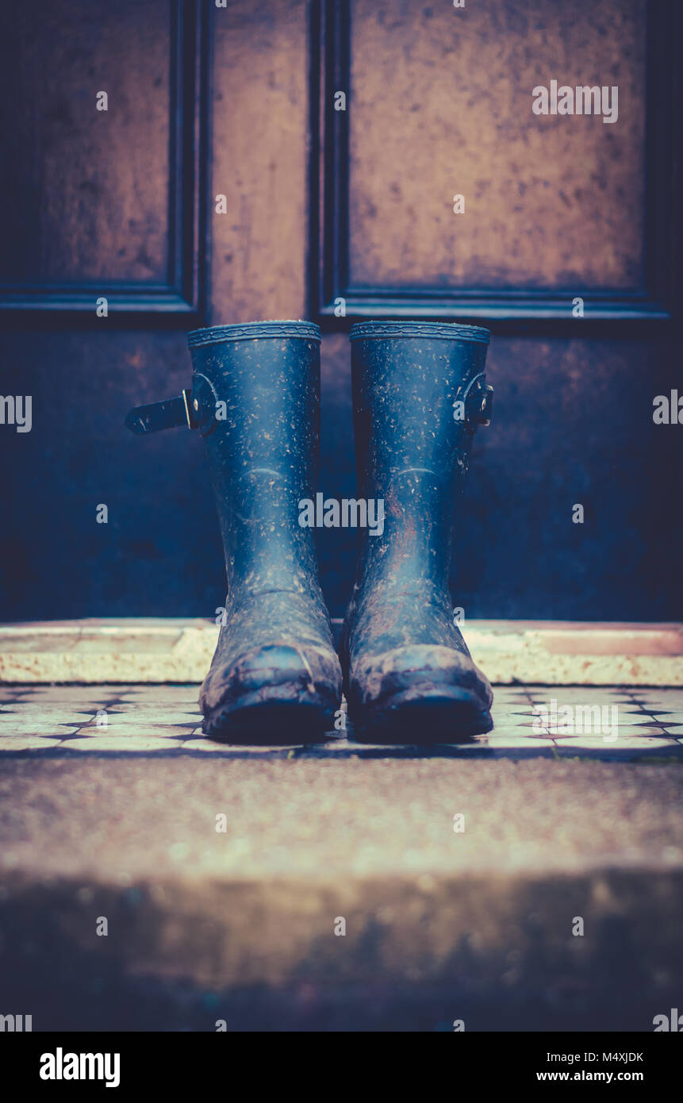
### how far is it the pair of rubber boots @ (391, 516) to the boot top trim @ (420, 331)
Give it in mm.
144 mm

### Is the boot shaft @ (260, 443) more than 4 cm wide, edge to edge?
yes

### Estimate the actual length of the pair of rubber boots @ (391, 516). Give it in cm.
31.8 cm

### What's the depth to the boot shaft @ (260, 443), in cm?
117.6 cm

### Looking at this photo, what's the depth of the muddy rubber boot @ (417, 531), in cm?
117.1 cm

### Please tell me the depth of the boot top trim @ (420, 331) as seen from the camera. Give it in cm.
118.0 cm

